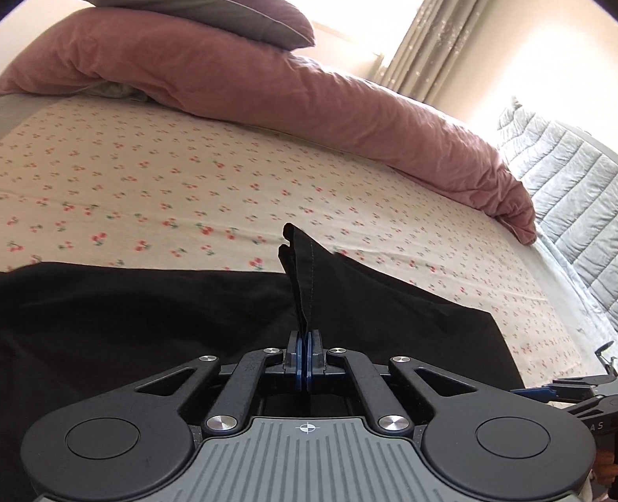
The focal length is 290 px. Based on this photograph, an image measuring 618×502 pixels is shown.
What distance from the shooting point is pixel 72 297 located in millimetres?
155

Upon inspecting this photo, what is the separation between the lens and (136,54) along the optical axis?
1.252 ft

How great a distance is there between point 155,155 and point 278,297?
275mm

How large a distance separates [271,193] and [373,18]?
242.1cm

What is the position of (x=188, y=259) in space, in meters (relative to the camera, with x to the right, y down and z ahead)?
(-0.108, 0.007, 0.249)

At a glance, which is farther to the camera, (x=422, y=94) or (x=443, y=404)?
(x=422, y=94)

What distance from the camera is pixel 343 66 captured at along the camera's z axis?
6.801 ft

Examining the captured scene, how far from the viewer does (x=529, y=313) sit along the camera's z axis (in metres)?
0.462

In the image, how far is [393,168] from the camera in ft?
2.334

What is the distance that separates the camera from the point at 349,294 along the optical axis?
0.260 metres

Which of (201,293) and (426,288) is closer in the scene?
(201,293)

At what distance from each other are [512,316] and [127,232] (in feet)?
1.874

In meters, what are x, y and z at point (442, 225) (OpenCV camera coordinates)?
(0.283, -0.056, 0.579)

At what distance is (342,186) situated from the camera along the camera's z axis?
49.4 centimetres

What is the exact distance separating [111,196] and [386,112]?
0.570 metres

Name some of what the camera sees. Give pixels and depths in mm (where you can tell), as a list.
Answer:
- pink duvet (269,84): 483 mm
- grey quilted headboard (575,170)
- pants (301,278)

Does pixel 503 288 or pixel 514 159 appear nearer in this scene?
pixel 503 288

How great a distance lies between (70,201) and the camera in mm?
230
